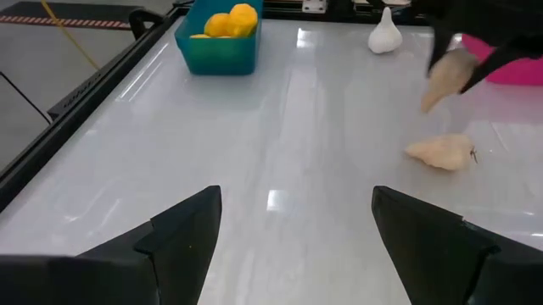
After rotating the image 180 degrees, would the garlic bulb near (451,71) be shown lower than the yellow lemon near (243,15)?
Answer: No.
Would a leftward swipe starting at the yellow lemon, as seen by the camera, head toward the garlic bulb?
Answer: No.
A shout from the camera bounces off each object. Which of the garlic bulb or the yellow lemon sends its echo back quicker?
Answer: The garlic bulb.
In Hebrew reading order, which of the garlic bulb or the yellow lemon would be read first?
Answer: The garlic bulb.
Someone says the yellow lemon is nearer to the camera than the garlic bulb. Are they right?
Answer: No.
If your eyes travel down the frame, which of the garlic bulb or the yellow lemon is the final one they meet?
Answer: The garlic bulb.
